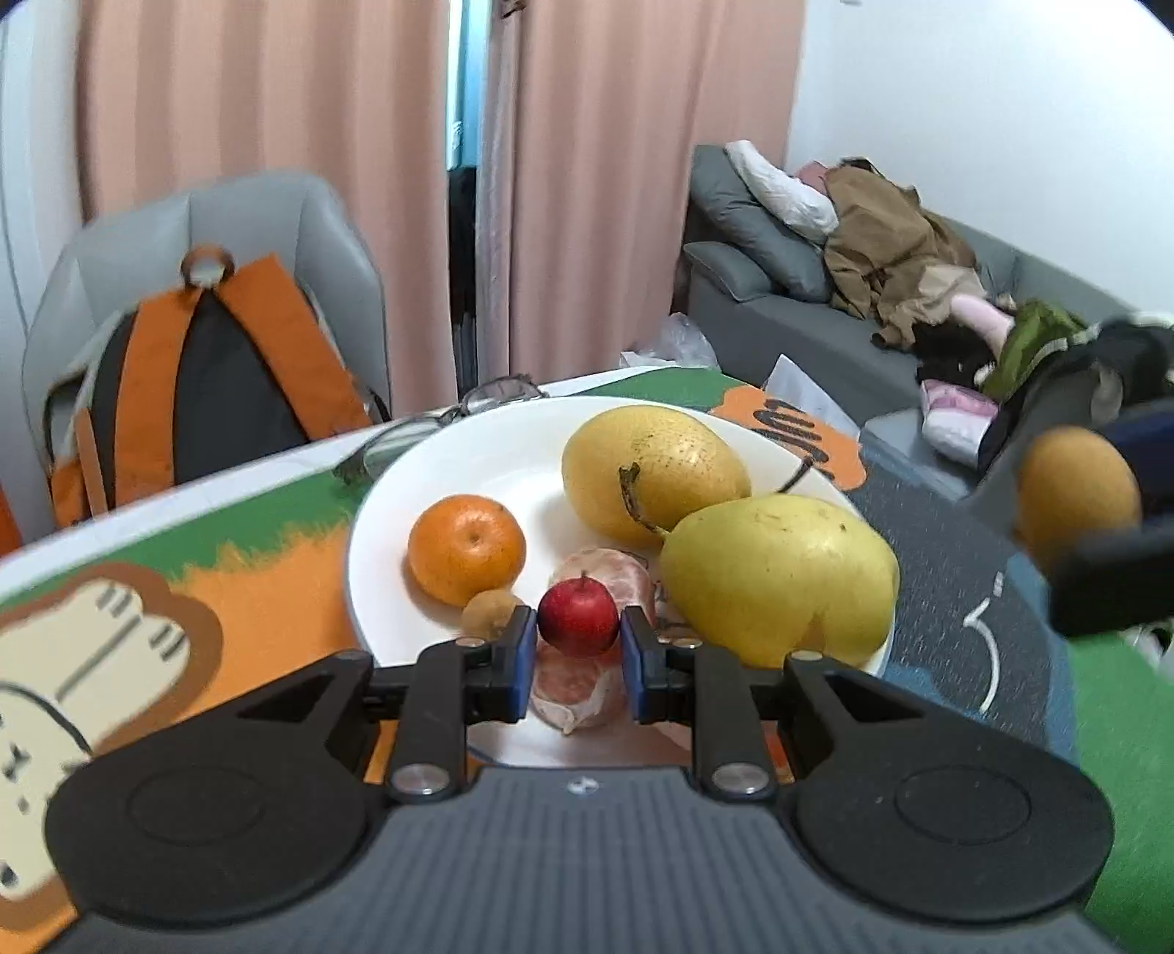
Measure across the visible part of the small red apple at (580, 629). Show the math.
Real size ≈ 2.4 cm
Edges: (564, 580), (590, 657)
Size in the image = √((590 − 564)² + (657 − 580)²) = 81 px
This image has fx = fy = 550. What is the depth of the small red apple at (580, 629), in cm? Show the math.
Distance from the camera = focal length × real size / size in the image = 550 × 2.4 / 81 = 16.3 cm
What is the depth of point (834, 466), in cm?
32.1
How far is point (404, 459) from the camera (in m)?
0.222
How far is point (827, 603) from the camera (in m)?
0.140
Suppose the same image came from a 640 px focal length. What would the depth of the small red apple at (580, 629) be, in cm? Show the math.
Distance from the camera = focal length × real size / size in the image = 640 × 2.4 / 81 = 19.0 cm
